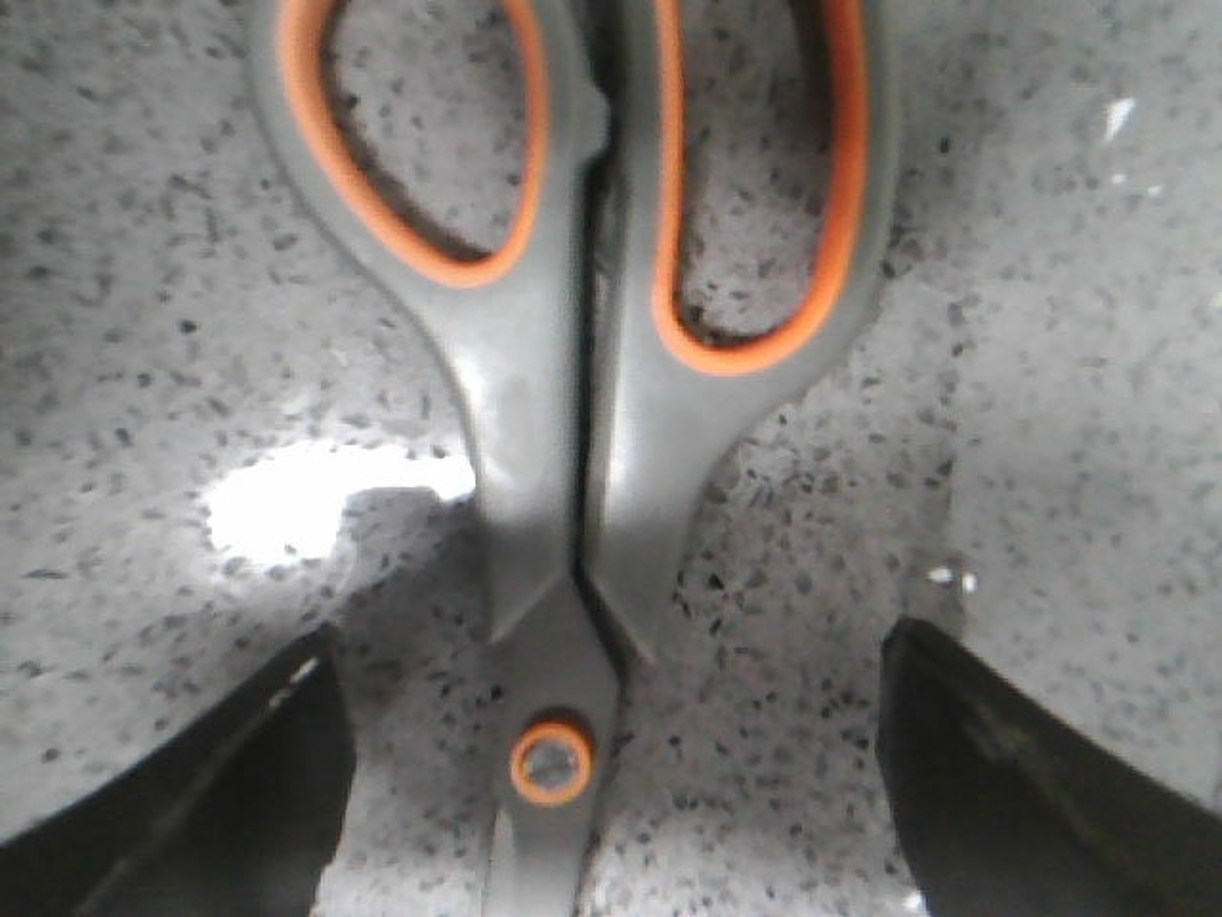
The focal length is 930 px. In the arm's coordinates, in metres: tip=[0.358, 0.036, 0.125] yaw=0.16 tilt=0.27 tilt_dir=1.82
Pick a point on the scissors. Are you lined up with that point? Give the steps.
Scissors: pixel (596, 453)
Going straight down, the gripper lands at: (624, 675)
Gap right in the picture ~ -0.002 m
Gap up in the picture ~ 0.029 m
Picture right, in the arm's axes = (cos(yaw), sin(yaw)) = (cos(0.16), sin(0.16)) = (0.987, 0.159)
Picture up, in the arm's axes = (-sin(yaw), cos(yaw)) = (-0.159, 0.987)
Move = gap right * picture right + gap up * picture up = -0.002 * (0.987, 0.159) + 0.029 * (-0.159, 0.987) = (-0.007, 0.028) m
Goal = tip + move = (0.358, 0.036) + (-0.007, 0.028) = (0.351, 0.064) m
Length of the move = sqrt((-0.007)**2 + 0.028**2) = 0.029 m
Lined up (within 0.02 m)? 0.029 >= 0.02, so no
